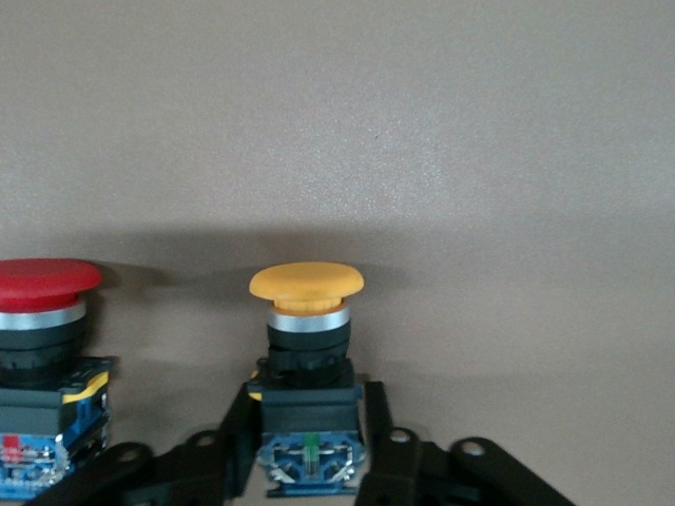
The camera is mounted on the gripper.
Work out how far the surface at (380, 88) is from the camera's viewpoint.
0.153 m

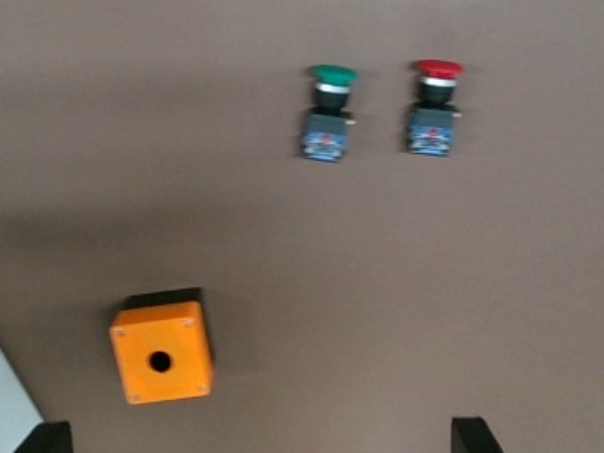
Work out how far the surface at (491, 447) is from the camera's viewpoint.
0.133 m

